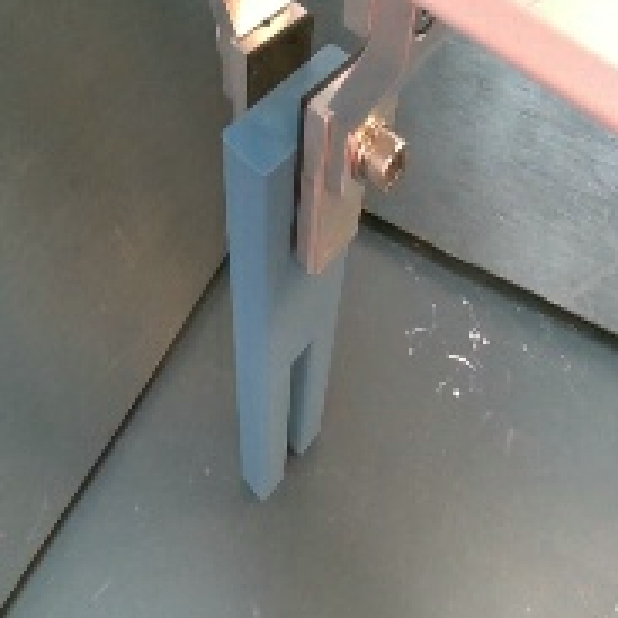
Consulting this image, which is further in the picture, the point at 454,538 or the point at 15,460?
the point at 454,538

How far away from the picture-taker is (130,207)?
25.5 centimetres

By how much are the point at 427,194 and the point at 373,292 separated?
0.052 metres

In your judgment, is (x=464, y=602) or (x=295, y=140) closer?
(x=295, y=140)

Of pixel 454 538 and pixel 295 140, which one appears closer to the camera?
pixel 295 140

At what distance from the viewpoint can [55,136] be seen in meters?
0.231

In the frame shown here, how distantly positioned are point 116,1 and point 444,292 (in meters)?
0.207

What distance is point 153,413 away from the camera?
0.840ft

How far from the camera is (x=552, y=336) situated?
0.291 m

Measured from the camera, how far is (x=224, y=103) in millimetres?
303

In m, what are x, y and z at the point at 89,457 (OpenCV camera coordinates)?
(-0.100, 0.051, 0.232)

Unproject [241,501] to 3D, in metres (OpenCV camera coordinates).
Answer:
(-0.031, 0.066, 0.238)

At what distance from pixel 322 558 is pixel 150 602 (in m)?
0.074

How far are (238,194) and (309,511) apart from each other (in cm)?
13.6

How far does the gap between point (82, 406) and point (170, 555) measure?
64 mm

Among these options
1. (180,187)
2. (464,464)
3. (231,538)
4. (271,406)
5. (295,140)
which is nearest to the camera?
(295,140)

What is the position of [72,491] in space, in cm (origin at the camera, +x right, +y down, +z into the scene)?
(-10.5, 6.1, 22.5)

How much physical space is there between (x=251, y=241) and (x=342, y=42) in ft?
0.656

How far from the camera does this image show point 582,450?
0.260m

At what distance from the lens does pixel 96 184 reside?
0.243 metres

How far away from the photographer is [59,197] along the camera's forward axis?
23.1cm

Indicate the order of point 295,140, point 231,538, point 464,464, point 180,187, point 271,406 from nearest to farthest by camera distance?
1. point 295,140
2. point 271,406
3. point 231,538
4. point 464,464
5. point 180,187

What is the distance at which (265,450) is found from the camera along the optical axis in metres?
0.222
